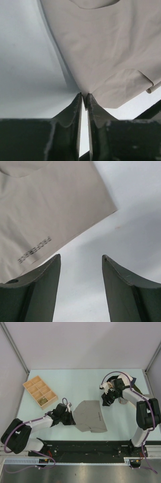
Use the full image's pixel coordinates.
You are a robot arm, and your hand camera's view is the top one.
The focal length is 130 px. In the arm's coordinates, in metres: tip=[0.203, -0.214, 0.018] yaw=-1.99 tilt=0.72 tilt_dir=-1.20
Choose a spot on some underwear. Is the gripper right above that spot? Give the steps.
Underwear: at (121, 43)
Going straight down, the gripper lands at: (78, 92)
Gap right in the picture: about 0.059 m
Gap up in the picture: about 0.054 m
Picture right, in the arm's axes = (cos(yaw), sin(yaw)) = (cos(-1.99), sin(-1.99)) = (-0.407, -0.913)
Picture up, in the arm's axes = (-sin(yaw), cos(yaw)) = (0.913, -0.407)
Move = gap right * picture right + gap up * picture up = 0.059 * (-0.407, -0.913) + 0.054 * (0.913, -0.407) = (0.025, -0.076) m
New position = tip + move = (0.203, -0.214) + (0.025, -0.076) = (0.228, -0.290) m
Length of the move = sqrt(0.025^2 + (-0.076)^2) = 0.080 m
Lined up (within 0.02 m)? 0.080 >= 0.02, so no
